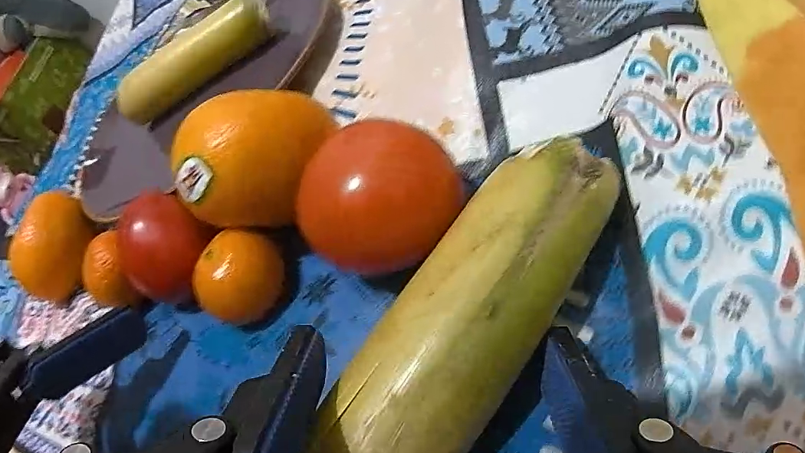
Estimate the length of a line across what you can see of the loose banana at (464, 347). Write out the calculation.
Real size: about 3.3 cm
Edge pixels: (396, 299), (514, 382)
Size in pixels = sqrt((514 - 396)^2 + (382 - 299)^2) = 144 px
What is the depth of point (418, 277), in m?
0.111
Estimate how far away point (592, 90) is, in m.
0.140
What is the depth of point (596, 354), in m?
0.110
